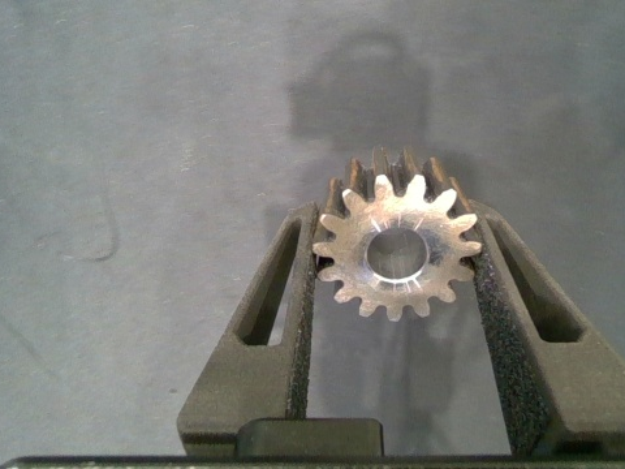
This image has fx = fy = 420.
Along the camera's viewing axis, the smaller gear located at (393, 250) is 10.5 cm out.
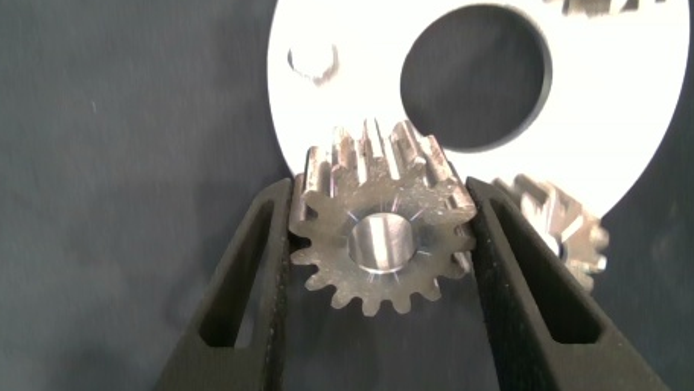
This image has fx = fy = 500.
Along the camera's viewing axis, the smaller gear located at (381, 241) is 10.8 cm out.
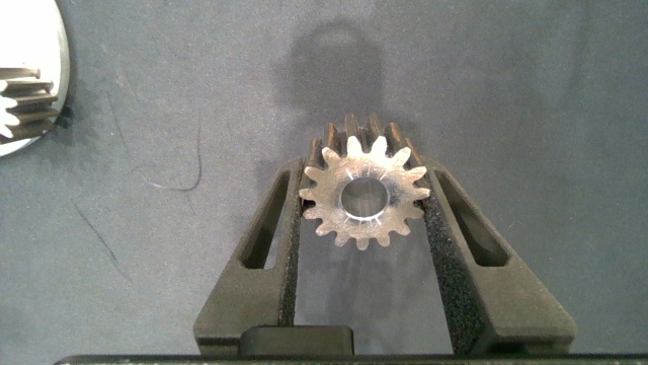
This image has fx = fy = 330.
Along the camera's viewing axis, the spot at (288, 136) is 18.9 cm out.
